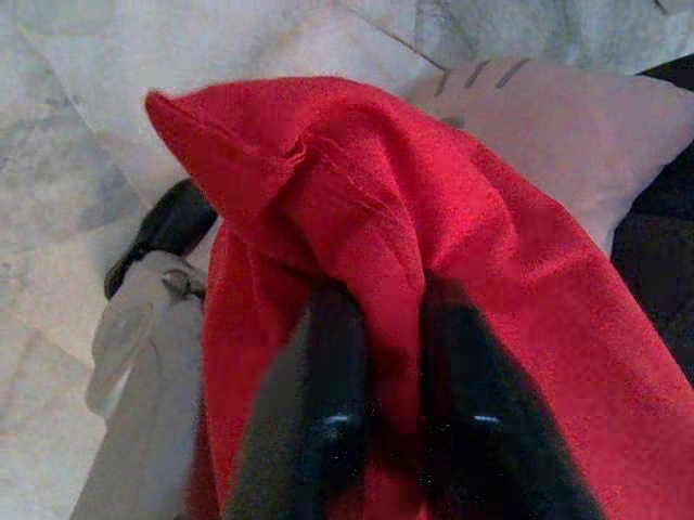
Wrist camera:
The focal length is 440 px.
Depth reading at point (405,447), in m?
0.069 meters

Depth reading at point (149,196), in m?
0.559 meters

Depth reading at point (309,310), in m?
0.069 meters

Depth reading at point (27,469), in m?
0.582 meters

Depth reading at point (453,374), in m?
0.062 meters

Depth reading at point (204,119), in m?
0.082 meters

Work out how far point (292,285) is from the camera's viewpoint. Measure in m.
0.091 meters

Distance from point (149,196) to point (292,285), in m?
0.536 meters

